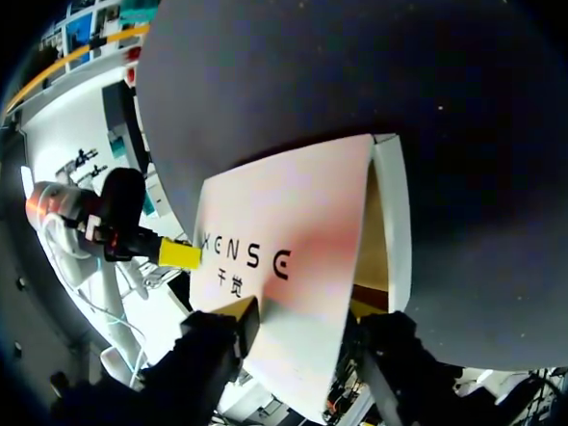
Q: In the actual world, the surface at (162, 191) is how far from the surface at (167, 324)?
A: roughly 2.26m
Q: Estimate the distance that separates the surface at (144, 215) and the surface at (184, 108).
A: roughly 2.99m
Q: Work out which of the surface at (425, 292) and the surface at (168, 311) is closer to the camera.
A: the surface at (425, 292)
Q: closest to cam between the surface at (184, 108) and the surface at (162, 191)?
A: the surface at (184, 108)
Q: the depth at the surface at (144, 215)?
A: roughly 2.52m
